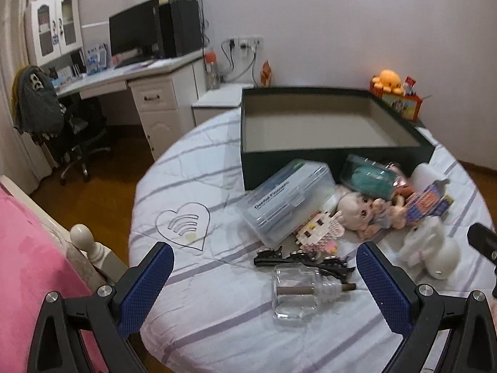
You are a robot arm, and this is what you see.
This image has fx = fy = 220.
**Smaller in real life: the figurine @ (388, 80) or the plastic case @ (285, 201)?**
plastic case

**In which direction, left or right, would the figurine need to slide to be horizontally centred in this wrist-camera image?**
left

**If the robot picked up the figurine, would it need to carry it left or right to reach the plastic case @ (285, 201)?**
left

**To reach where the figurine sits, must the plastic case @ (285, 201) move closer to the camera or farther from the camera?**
farther

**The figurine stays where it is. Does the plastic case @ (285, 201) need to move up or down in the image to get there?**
up

